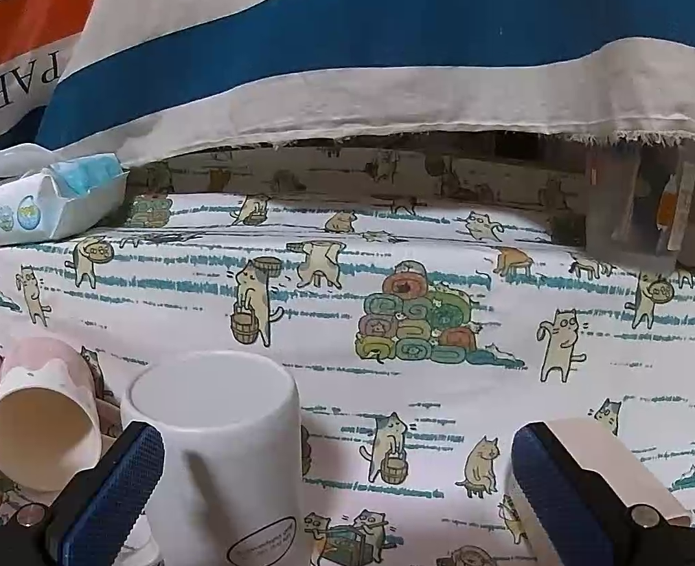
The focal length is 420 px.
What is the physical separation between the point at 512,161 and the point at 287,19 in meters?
0.25

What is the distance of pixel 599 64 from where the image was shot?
0.19m

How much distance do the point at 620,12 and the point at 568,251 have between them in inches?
6.65

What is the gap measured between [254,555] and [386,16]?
12.33 inches

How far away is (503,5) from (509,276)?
0.19 metres

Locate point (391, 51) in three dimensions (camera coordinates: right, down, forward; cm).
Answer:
(3.0, -15.3, 24.8)

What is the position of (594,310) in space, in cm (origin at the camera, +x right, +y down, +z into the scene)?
(16.3, 1.6, 24.4)

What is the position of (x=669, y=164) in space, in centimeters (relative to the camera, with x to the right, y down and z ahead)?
(20.3, -7.8, 20.2)

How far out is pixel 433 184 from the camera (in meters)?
0.39

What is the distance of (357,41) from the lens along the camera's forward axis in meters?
0.25

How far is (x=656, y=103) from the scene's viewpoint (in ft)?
0.52

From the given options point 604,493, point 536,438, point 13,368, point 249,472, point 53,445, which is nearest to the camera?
point 604,493

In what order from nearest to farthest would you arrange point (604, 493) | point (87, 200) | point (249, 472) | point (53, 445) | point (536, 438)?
point (604, 493) → point (536, 438) → point (249, 472) → point (53, 445) → point (87, 200)

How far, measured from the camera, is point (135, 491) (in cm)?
8.5

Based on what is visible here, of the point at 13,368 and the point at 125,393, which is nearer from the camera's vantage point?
the point at 125,393

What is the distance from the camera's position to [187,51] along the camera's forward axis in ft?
0.94

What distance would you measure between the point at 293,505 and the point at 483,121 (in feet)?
0.85

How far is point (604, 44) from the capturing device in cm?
17.7

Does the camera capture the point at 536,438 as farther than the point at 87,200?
No

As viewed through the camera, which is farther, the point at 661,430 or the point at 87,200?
the point at 87,200

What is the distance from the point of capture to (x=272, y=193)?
15.11 inches

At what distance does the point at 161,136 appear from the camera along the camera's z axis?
0.33m

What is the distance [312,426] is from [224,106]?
0.24 metres
